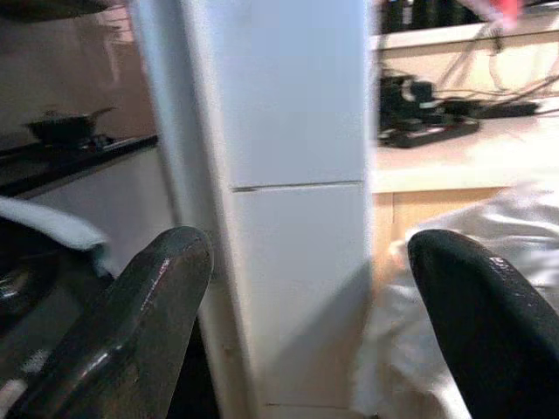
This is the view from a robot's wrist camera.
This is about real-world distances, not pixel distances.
[INFO] distance from point 15,327 to point 69,219: 0.091 meters.
[INFO] distance from point 389,315 to point 542,38: 0.930 meters.
[INFO] distance from point 319,184 to point 500,75: 0.821 meters.
